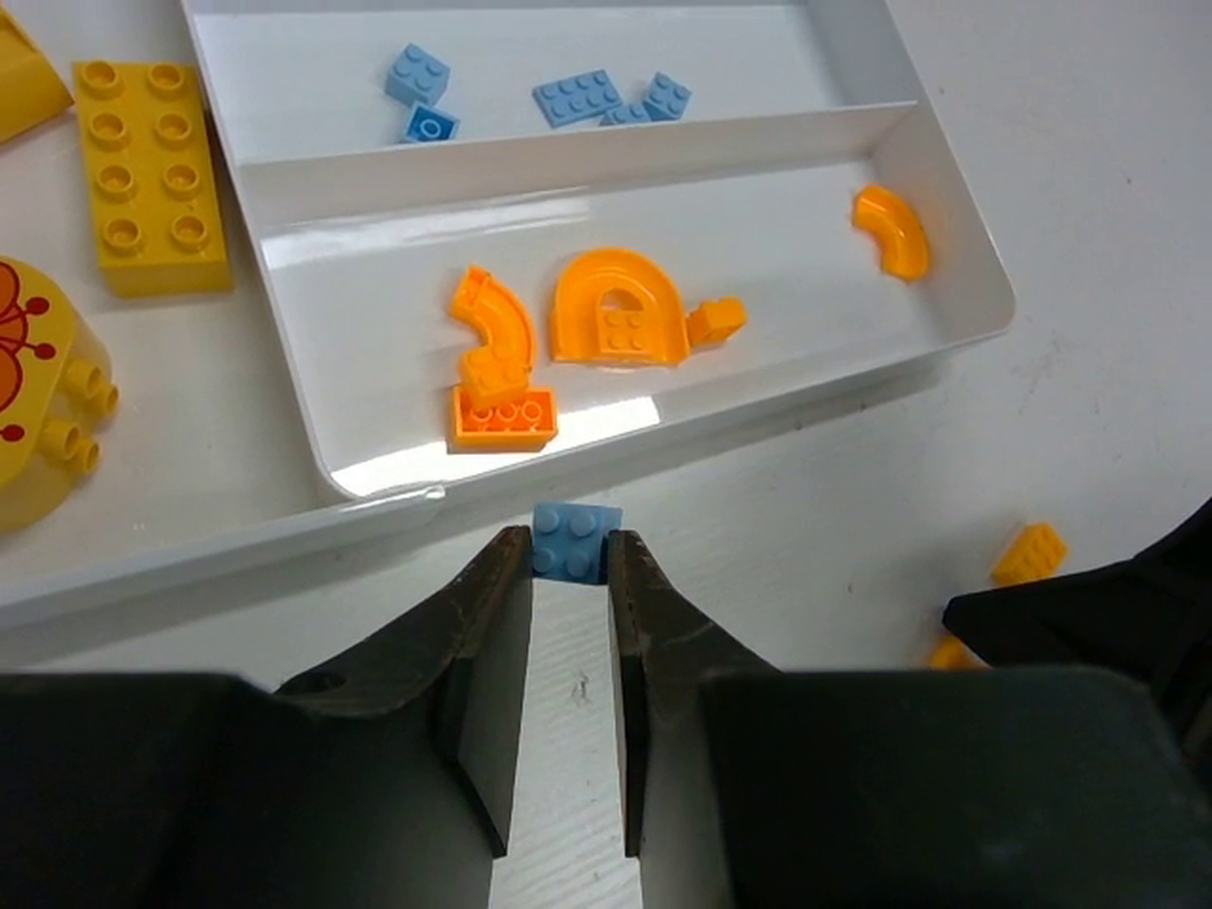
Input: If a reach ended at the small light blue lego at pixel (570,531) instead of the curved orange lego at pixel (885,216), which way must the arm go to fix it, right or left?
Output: Right
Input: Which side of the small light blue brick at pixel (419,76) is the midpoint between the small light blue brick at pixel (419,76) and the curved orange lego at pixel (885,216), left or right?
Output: Right
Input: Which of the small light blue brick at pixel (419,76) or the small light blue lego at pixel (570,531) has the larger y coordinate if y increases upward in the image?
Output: The small light blue brick
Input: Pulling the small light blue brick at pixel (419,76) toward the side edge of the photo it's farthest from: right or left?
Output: Right
